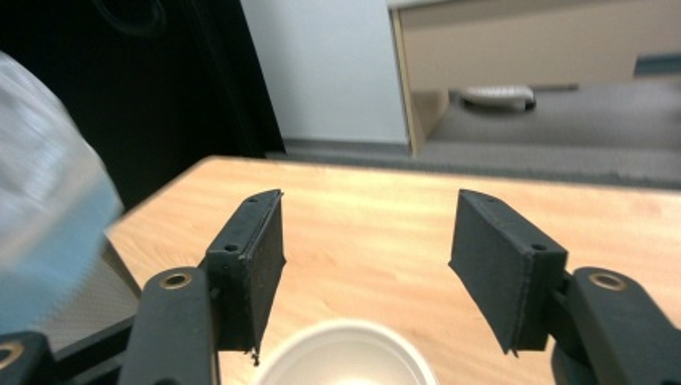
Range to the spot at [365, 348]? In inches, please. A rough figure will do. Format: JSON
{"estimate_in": 11}

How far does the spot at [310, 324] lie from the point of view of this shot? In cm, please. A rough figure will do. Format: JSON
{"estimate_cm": 33}

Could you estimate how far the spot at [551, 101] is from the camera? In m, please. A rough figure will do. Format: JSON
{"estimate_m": 1.84}

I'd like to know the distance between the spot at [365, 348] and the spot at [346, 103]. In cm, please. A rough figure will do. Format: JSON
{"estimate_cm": 158}

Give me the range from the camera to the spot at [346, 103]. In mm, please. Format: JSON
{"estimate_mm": 1741}

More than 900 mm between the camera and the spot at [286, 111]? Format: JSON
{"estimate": true}

